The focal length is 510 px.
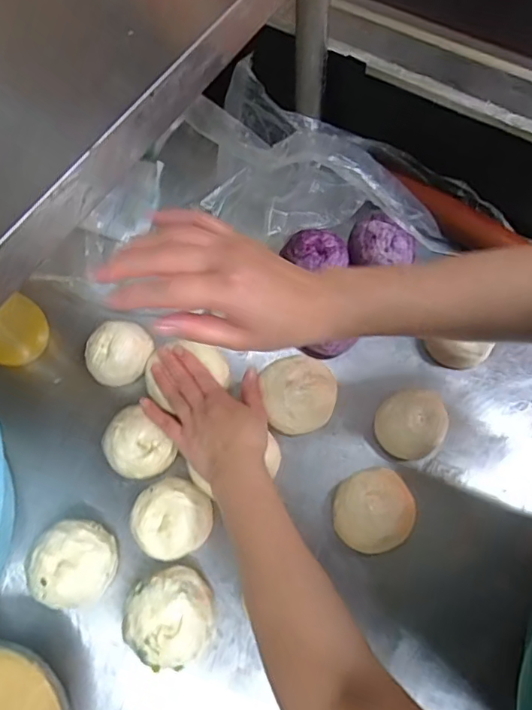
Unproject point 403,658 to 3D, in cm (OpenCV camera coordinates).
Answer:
(13.1, 28.7, 48.7)

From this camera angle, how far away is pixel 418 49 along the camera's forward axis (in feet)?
2.331

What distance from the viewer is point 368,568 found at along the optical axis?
520 mm

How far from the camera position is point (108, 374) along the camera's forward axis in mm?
581

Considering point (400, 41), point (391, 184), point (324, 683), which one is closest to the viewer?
point (324, 683)

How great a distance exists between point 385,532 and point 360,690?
0.186m

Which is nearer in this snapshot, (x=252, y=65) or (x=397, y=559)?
(x=397, y=559)

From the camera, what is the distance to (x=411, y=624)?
498 millimetres

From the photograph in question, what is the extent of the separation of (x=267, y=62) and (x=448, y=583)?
0.646m

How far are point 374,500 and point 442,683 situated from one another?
17.5cm

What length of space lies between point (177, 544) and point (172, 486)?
0.055 m

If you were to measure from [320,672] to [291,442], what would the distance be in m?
0.252

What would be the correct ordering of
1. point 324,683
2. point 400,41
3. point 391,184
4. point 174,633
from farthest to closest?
point 400,41
point 391,184
point 174,633
point 324,683

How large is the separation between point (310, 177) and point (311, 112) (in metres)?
0.115

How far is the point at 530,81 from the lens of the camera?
2.198 ft

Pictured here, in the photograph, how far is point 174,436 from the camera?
0.539 metres

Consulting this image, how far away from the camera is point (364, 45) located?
0.748 m

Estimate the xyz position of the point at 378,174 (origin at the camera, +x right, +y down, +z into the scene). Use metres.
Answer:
(0.133, -0.213, 0.609)

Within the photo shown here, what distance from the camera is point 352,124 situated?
2.160 feet

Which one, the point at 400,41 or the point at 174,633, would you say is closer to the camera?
the point at 174,633

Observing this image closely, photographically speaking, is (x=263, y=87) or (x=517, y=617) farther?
(x=263, y=87)

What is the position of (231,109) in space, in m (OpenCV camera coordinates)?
(-0.049, -0.342, 0.717)

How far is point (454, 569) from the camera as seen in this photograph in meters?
0.516
